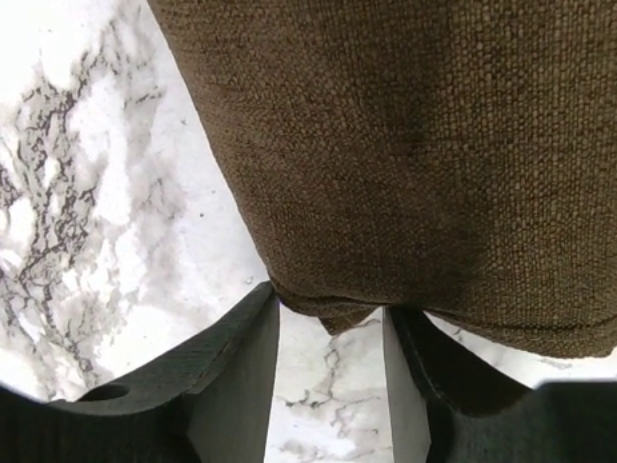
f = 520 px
dist point [400, 142] to point [3, 19]? Give it in cm. Format: JSON
=> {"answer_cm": 9.6}
At what distance from the camera does the case located at [429, 118] appear? Give it in cm. Format: JSON
=> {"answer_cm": 8.3}
Distance of the case located at [429, 118] relative to point [268, 23]? Give it in cm. Format: JSON
=> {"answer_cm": 3.0}
